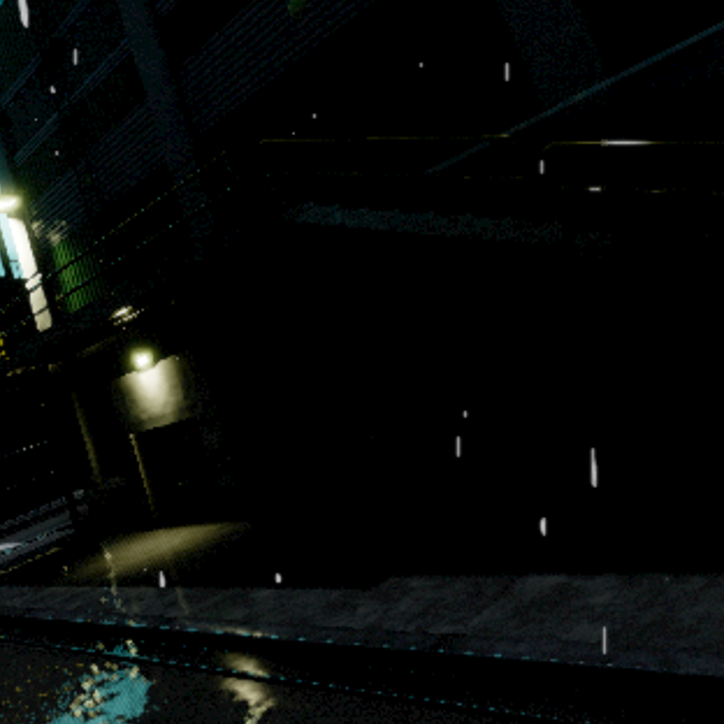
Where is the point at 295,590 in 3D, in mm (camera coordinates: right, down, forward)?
(-1005, 2980, 10712)

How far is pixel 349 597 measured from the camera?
979 centimetres

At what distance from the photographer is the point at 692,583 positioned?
292 inches

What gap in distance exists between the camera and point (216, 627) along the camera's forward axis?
10.1 m

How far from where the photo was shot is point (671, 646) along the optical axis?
21.3 feet

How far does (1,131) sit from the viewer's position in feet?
64.3

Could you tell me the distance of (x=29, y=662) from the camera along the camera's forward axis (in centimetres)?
1222

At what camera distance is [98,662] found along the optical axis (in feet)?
36.7

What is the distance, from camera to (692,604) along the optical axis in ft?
23.1

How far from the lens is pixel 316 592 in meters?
10.3

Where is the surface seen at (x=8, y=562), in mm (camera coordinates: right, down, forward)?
(-10284, 5587, 21403)

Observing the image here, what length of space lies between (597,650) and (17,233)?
1886cm

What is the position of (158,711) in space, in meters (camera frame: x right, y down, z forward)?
(-2.37, 3.81, 8.87)

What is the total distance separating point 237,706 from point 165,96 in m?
11.4
